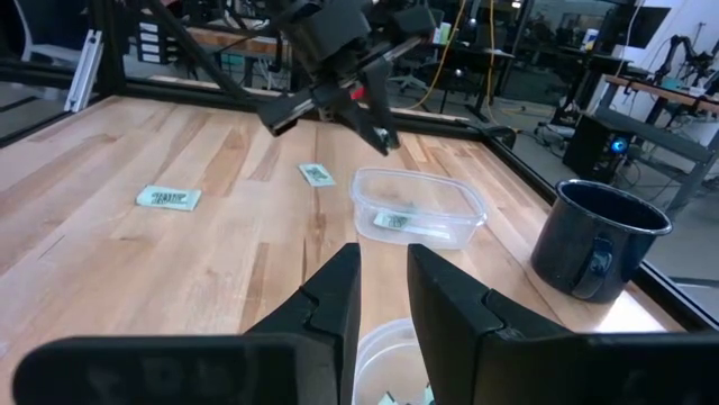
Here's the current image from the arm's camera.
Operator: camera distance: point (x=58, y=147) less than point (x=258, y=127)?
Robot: yep
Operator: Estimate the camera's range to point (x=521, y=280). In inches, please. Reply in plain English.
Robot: The depth is 14.5in.
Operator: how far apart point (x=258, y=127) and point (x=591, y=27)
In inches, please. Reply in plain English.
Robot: Best guess: 178.3in.
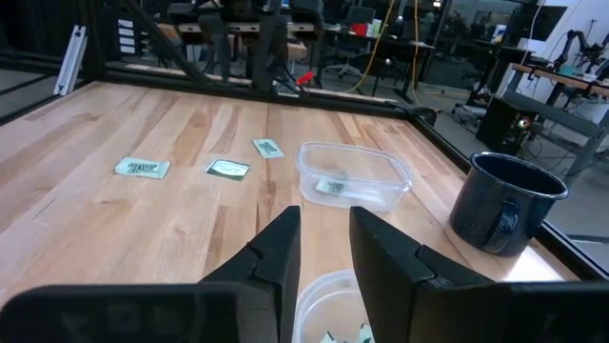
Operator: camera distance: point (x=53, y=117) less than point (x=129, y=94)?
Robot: yep
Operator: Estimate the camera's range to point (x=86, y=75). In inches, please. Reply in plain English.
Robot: The depth is 25.8in.
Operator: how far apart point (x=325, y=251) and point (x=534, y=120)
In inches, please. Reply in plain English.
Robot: Best guess: 139.5in.
